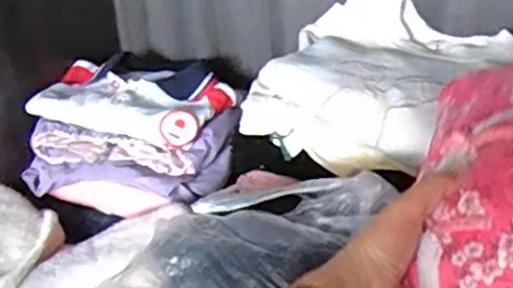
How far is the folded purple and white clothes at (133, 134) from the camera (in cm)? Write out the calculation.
Opposite edges: (23, 107), (239, 107)
Physical size ~ 28.6 cm
Apparent size = 239 - 23 = 216 px
Focal length ~ 640 px
Distance from the camera = focal length * physical size / apparent size = 640 * 28.6 / 216 = 84.7 cm
